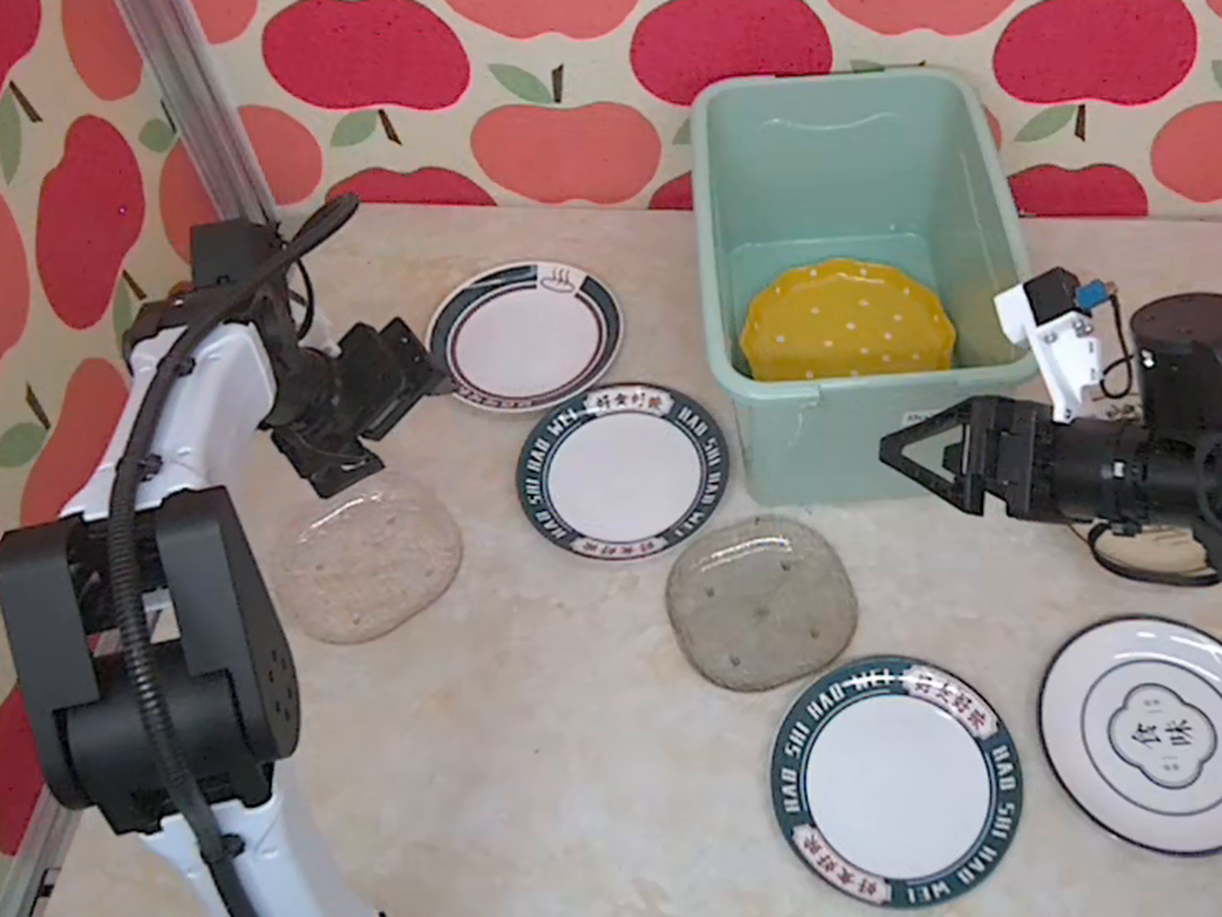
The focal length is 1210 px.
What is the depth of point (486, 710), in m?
0.921
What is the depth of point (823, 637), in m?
0.949
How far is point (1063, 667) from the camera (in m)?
0.917
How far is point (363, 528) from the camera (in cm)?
101.0
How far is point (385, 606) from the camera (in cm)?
96.5
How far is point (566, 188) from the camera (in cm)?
124.8
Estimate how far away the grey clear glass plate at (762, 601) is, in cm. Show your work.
Edges: (669, 601), (856, 601)
True size ≈ 14.9 cm
Apparent size = 856 - 669 = 187 px
Distance from the camera = focal length × true size / apparent size = 1210 × 14.9 / 187 = 96.4 cm
